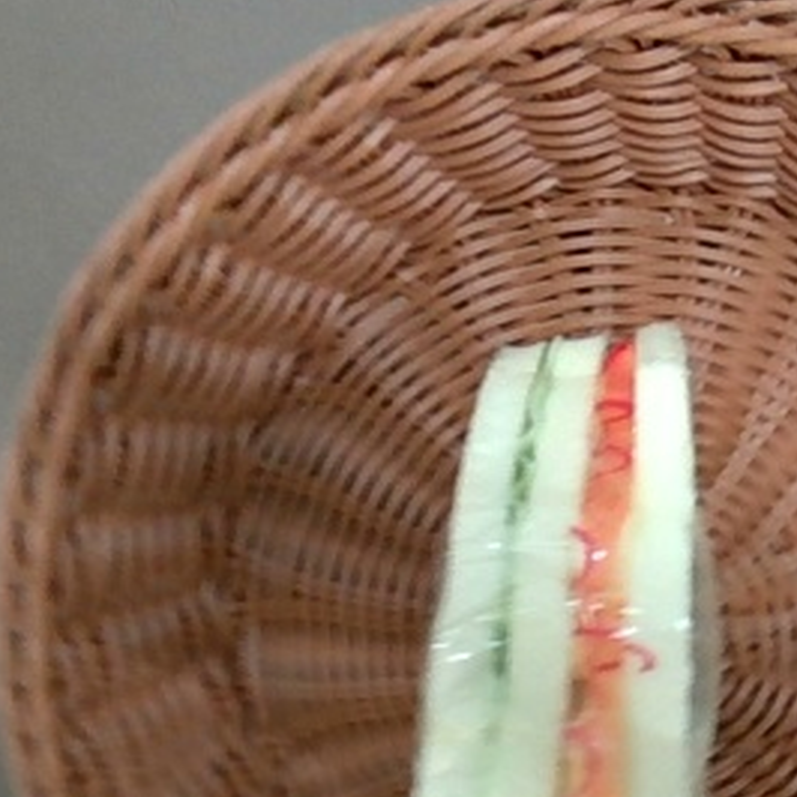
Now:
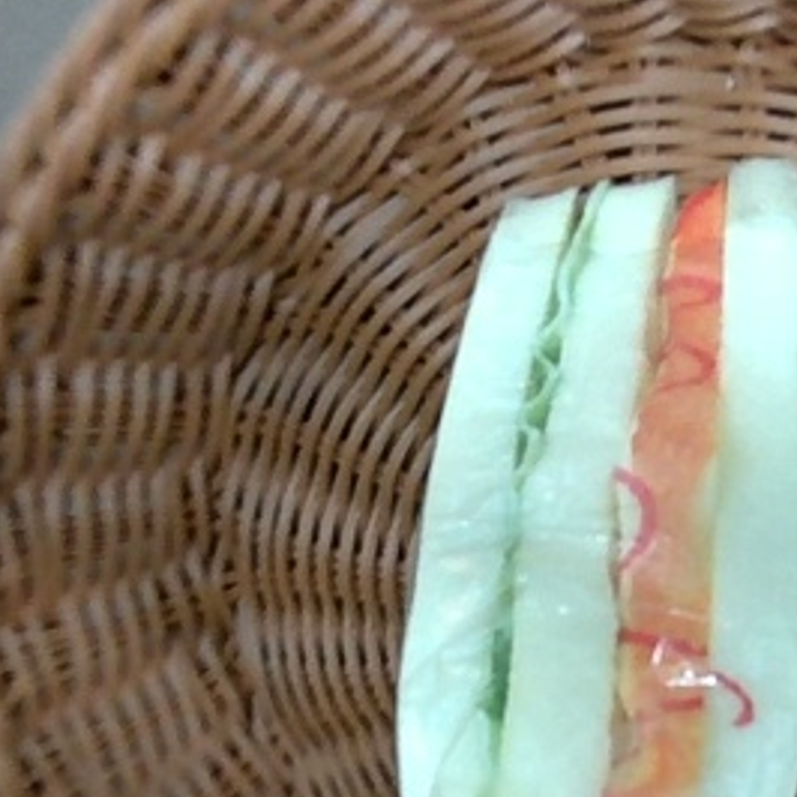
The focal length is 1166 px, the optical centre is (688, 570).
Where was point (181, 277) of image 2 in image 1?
[224, 355]
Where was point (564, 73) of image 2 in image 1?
[539, 207]
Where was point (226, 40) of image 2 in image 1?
[286, 177]
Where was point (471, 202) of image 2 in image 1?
[462, 304]
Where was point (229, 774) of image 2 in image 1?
[231, 775]
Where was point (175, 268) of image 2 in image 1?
[220, 348]
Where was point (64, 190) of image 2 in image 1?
[148, 286]
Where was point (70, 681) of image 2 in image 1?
[109, 689]
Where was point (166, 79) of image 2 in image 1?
[236, 205]
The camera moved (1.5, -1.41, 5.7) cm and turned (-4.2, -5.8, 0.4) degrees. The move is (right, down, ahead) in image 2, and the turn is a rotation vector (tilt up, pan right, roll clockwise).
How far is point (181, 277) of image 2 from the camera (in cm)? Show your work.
Same point in image 1: (224, 355)
Lens distortion: small
Corrected for the turn = (224, 355) rotated by (4.2, 5.8, -0.4) degrees = (348, 277)
Parallax in x = 348 - 181 = 167 px
Pixels from centre = 348 - 688 = -340 px
Depth = (focal length × move right - pixels from centre × move ahead) / parallax = (1166 × 1.5 - (-340) × 5.7) / 167 = (1749 - (-1938)) / 167 = 3687 / 167 = 22.1 cm
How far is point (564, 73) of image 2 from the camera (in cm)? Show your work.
Same point in image 1: (539, 207)
Lens distortion: small
Corrected for the turn = (539, 207) rotated by (4.2, 5.8, -0.4) degrees = (653, 115)
Parallax in x = 653 - 564 = 89 px
Pixels from centre = 653 - 688 = -35 px
Depth = (focal length × move right - pixels from centre × move ahead) / parallax = (1166 × 1.5 - (-35) × 5.7) / 89 = (1749 - (-199.5)) / 89 = 1948.5 / 89 = 21.9 cm
